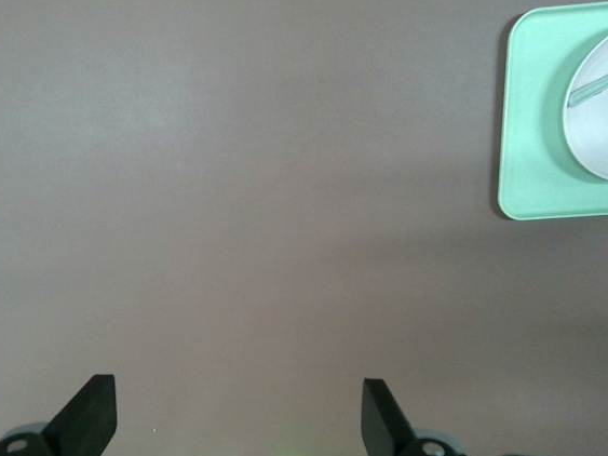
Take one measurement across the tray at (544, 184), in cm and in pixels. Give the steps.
Physical size ≈ 26.7 cm
Edge pixels: (552, 8), (552, 217)
Apparent size = 217 − 8 = 209 px
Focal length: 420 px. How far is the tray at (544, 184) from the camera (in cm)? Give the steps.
Depth = focal length × physical size ÷ apparent size = 420 × 26.7 ÷ 209 = 53.7 cm
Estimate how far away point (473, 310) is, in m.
0.62
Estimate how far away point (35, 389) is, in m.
0.67
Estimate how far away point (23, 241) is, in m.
0.61
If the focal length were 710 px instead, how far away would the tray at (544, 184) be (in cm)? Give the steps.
Depth = focal length × physical size ÷ apparent size = 710 × 26.7 ÷ 209 = 90.7 cm
